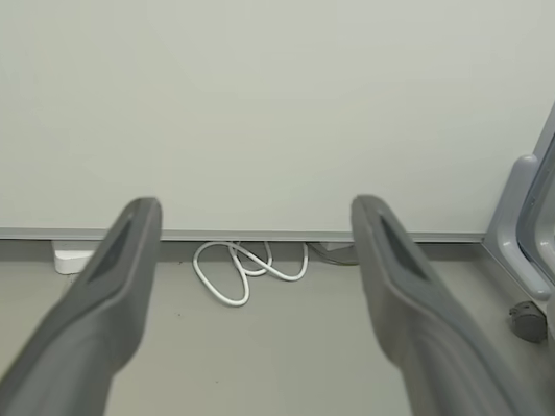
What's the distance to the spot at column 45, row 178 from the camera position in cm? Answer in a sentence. The spot at column 45, row 178 sits 72.6 centimetres from the camera.
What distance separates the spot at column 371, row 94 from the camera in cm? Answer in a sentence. In this image, the depth of the spot at column 371, row 94 is roughly 73.0 centimetres.
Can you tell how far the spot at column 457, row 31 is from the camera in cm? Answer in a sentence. The camera sees the spot at column 457, row 31 at a depth of 69.6 centimetres.
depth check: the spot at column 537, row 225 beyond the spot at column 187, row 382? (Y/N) Y
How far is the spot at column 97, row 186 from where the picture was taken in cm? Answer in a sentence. The spot at column 97, row 186 has a depth from the camera of 74.7 centimetres.
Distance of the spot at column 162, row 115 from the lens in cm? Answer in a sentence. Looking through the camera, the spot at column 162, row 115 is about 69.9 centimetres away.
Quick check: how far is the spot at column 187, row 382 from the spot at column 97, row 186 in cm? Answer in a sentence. The spot at column 97, row 186 lies at a distance from the spot at column 187, row 382 of about 30.8 centimetres.
